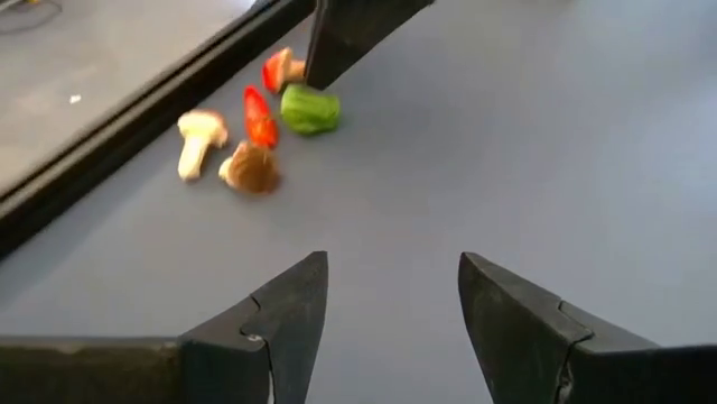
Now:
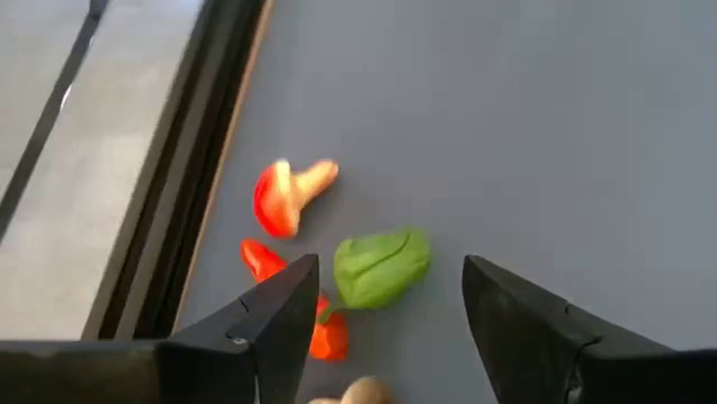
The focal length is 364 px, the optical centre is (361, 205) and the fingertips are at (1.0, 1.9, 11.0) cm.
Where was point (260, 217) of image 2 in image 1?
[265, 75]
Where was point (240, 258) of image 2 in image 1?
[243, 97]
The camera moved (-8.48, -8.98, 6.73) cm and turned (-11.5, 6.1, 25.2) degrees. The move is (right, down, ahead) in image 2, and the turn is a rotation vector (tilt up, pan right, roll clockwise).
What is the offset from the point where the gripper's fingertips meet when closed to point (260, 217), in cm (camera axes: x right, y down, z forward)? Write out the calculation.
Match in image 1: (265, 75)
Lens distortion: small
Corrected for the turn = (265, 75) rotated by (11.5, -6.1, -25.2) degrees = (142, 52)
Disparity in y = 52 − 217 = -165 px
Pixels from centre = 52 − 205 = -153 px
Depth = (focal length × move down − pixels from centre × move ahead) ÷ disparity = (364 × (-8.98) − (-153) × 6.73) ÷ (-165) = (-3268.72 − (-1029.69)) ÷ (-165) = -2239.03 ÷ (-165) = 13.6 cm
Right of the camera = (x − centre x) × depth ÷ focal length = (260 − 361) × 13.6 ÷ 364 = -3.8 cm
Down from the camera = (y − centre y) × depth ÷ focal length = (217 − 205) × 13.6 ÷ 364 = 0.4 cm
Offset = (right, down, depth) − fingertips = (-3.8, 0.4, 13.6) − (1.0, 1.9, 11.0) = (-4.8, -1.5, 2.6) cm
Is that point where the fingertips would close? no
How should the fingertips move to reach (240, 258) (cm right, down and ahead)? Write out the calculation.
Match in image 1: (243, 97)
Lens distortion: small
Corrected for the turn = (243, 97) rotated by (11.5, -6.1, -25.2) degrees = (133, 86)
Disparity in y = 86 − 258 = -172 px
Pixels from centre = 86 − 205 = -119 px
Depth = (focal length × move down − pixels from centre × move ahead) ÷ disparity = (364 × (-8.98) − (-119) × 6.73) ÷ (-172) = (-3268.72 − (-800.87)) ÷ (-172) = -2467.85 ÷ (-172) = 14.3 cm
Right of the camera = (x − centre x) × depth ÷ focal length = (240 − 361) × 14.3 ÷ 364 = -4.8 cm
Down from the camera = (y − centre y) × depth ÷ focal length = (258 − 205) × 14.3 ÷ 364 = 2.1 cm
Offset = (right, down, depth) − fingertips = (-4.8, 2.1, 14.3) − (1.0, 1.9, 11.0) = (-5.8, 0.2, 3.3) cm
Is that point where the fingertips would close? no
